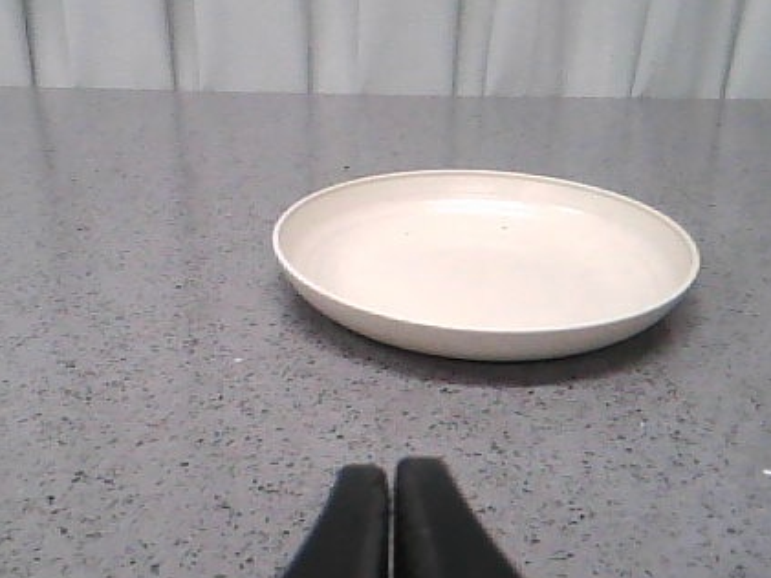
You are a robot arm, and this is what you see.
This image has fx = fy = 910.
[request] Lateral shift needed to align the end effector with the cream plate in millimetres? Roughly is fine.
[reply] From here, 37 mm to the right.
